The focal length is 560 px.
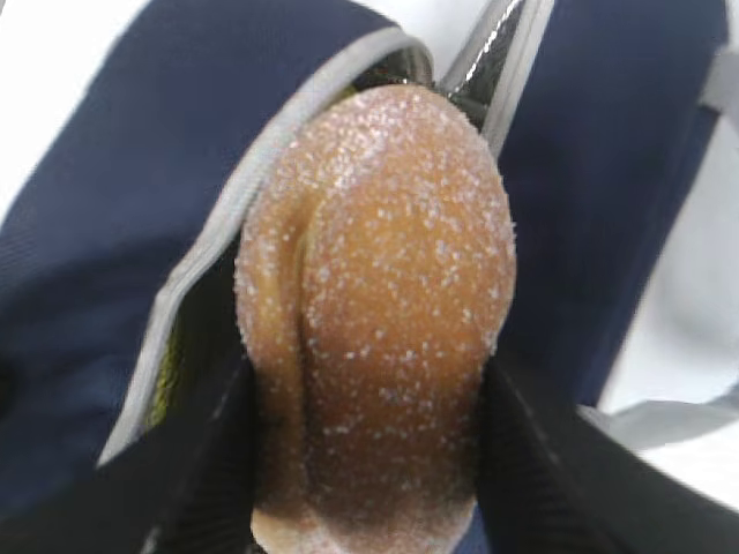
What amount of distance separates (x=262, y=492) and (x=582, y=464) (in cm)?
6.4

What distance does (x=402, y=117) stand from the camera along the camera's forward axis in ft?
0.356

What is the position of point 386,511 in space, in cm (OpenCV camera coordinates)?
(0.3, 4.8, 10.7)

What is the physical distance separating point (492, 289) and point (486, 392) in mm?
20

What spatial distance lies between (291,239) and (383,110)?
3.1 cm

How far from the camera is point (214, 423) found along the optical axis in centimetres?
8.3

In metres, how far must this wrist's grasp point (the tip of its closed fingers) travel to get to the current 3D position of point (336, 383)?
0.021

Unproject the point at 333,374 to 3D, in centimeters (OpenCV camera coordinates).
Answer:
(-0.7, 2.1, 10.1)

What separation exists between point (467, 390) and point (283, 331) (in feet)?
0.117

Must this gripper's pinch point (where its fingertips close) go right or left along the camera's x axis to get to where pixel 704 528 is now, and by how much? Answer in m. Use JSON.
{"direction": "right", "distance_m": 0.036}

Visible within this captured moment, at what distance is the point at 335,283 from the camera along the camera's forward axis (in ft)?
0.329

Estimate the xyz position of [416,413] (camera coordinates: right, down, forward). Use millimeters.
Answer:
(8, 29, 103)

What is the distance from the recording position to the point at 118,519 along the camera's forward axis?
61 millimetres

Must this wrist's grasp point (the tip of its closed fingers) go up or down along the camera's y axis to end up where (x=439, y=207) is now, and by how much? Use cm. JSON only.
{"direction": "up", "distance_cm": 3.4}

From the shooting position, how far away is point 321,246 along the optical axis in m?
0.102

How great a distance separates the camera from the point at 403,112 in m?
0.109

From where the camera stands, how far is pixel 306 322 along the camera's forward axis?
3.98 inches

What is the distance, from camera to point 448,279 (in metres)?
0.103

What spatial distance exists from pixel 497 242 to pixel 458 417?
0.034 m

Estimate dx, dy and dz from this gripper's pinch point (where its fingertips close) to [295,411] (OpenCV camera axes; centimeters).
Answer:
(-1.3, 0.3, -1.7)

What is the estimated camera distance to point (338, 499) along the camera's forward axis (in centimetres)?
10.7

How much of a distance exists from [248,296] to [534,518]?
59mm
